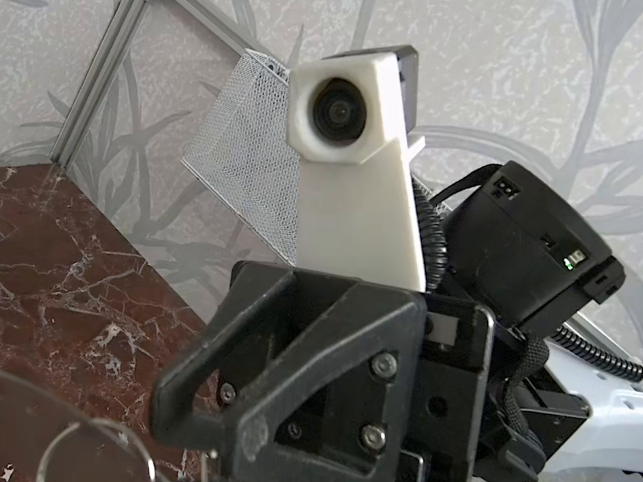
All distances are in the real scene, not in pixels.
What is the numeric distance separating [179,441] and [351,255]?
92 mm

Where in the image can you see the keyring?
(7, 406)

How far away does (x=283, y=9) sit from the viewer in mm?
705

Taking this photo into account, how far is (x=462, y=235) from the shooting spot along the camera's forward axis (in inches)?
9.46

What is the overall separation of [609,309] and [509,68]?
315mm

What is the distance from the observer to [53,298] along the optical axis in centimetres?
55.2

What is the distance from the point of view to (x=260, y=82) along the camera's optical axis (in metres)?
0.670

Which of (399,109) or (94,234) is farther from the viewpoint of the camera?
(94,234)

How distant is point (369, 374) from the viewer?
0.155 m

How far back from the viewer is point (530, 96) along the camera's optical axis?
2.197 ft

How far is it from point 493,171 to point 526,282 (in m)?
0.054

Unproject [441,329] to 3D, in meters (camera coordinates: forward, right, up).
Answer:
(0.176, 0.039, -0.029)

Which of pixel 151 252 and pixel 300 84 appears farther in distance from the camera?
pixel 151 252

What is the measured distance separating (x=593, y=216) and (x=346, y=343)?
0.635 metres

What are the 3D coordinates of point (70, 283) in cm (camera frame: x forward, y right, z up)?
(59.2, -35.6, -5.7)

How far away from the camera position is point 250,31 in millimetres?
718

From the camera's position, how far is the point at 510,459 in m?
0.266

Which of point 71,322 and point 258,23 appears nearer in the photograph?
point 71,322
